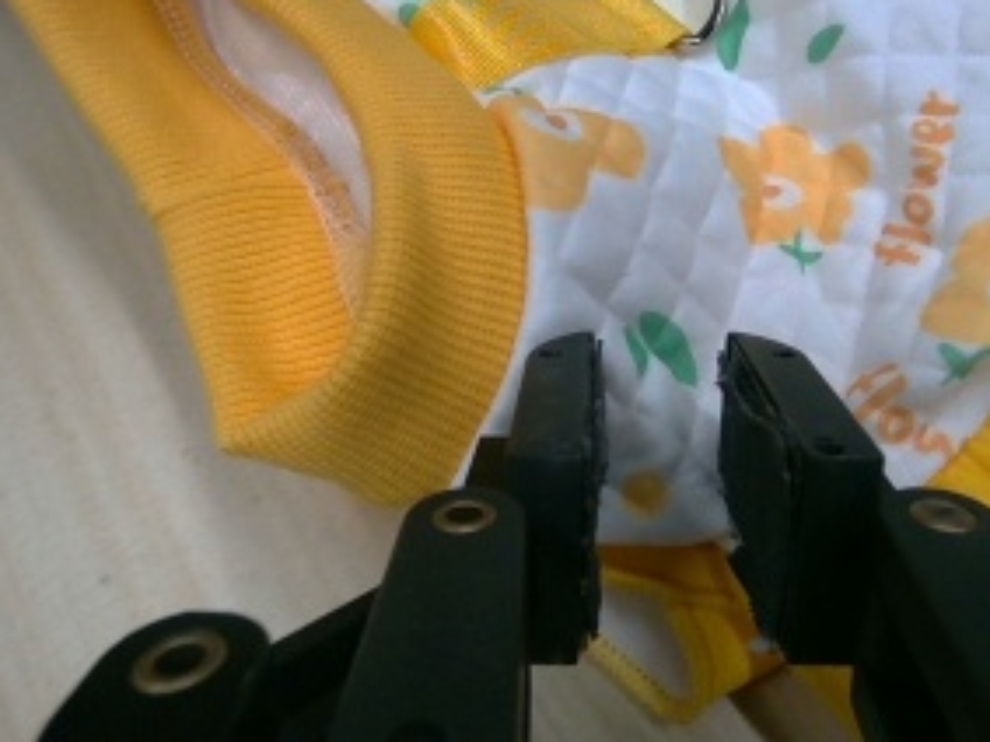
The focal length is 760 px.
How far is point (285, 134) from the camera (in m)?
0.110
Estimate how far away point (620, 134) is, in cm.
10.7
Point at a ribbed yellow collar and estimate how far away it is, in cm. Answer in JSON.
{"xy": [379, 229], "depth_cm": 8.8}
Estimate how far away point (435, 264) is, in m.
0.089
